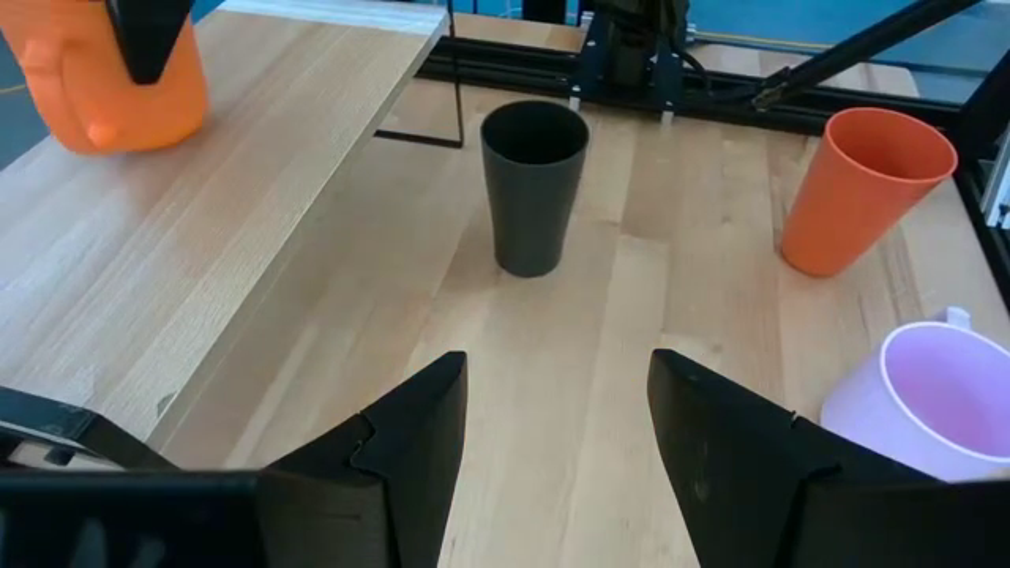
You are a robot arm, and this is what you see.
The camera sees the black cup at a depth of 40 cm.
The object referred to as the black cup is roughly 14 cm long.
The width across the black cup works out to 6 cm.
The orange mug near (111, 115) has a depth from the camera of 27 cm.
